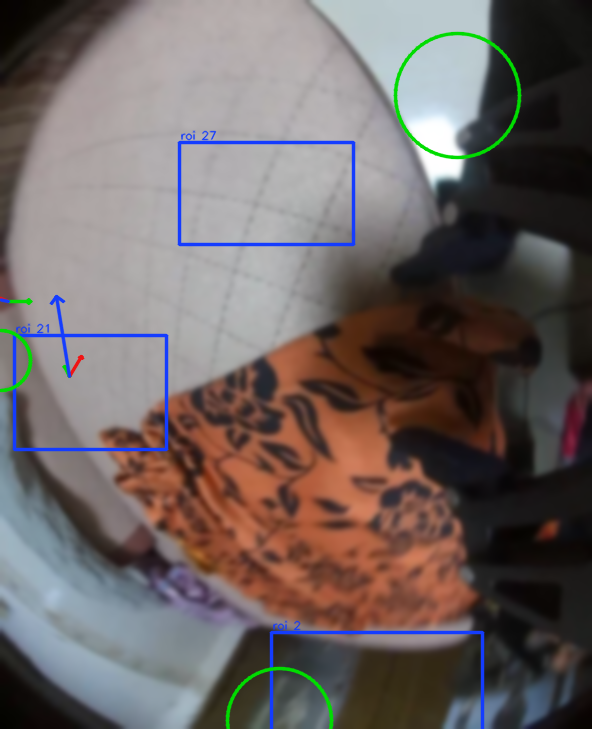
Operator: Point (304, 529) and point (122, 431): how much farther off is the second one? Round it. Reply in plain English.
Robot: Around 6 centimeters deeper.
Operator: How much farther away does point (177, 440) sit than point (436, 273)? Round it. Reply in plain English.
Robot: By about 11 centimeters.
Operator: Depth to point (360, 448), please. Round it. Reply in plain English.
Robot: Estimated at 14 centimeters.
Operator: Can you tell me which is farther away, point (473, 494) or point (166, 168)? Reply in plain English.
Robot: Looks like point (166, 168).
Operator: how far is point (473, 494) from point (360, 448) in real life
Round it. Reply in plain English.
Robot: Around 8 centimeters, point to point.
